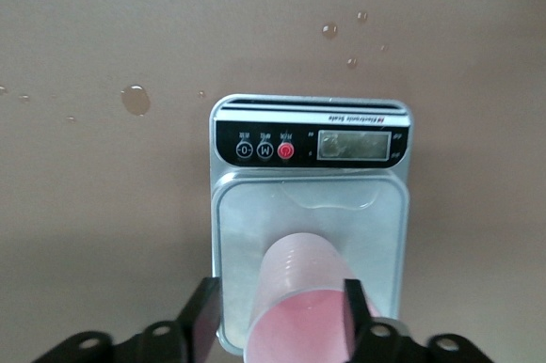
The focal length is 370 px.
Does the photo show a grey kitchen scale? Reply YES or NO.
Answer: YES
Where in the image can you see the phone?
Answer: No phone in this image
